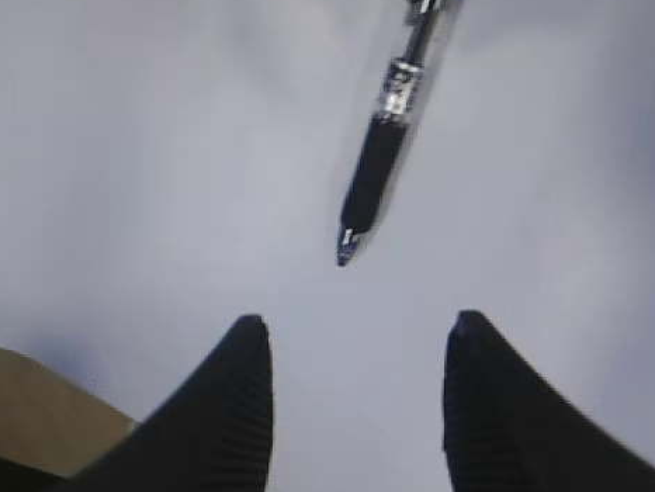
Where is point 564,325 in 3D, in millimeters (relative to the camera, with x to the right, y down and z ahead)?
(77, 26, 224)

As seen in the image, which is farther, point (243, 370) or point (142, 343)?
point (142, 343)

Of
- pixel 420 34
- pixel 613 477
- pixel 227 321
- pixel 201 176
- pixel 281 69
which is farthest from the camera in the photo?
pixel 227 321

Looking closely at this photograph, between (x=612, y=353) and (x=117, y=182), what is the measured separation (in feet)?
0.613

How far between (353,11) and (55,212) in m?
0.151

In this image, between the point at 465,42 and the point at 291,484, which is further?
the point at 291,484

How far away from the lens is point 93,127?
26.2 cm

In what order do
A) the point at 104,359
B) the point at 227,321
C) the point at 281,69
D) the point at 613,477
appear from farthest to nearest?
the point at 104,359 → the point at 227,321 → the point at 281,69 → the point at 613,477

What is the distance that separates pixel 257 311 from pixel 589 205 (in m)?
0.127

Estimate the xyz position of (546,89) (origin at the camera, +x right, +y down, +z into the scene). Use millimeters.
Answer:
(65, -46, 199)

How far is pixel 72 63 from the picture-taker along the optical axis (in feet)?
0.837

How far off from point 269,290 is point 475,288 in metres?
0.077

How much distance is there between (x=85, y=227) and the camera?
282 millimetres

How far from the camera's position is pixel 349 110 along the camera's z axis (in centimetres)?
22.3

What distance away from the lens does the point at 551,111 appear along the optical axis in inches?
7.89

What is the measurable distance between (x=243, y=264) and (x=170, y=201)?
0.119 ft

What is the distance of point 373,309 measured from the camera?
0.248 m

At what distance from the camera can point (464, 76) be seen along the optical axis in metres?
0.206

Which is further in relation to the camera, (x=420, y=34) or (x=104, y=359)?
(x=104, y=359)

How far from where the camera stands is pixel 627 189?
201 mm

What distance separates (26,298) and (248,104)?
0.145m

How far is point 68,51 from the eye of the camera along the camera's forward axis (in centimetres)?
25.4

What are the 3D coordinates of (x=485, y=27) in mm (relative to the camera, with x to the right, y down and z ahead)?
(47, -65, 198)
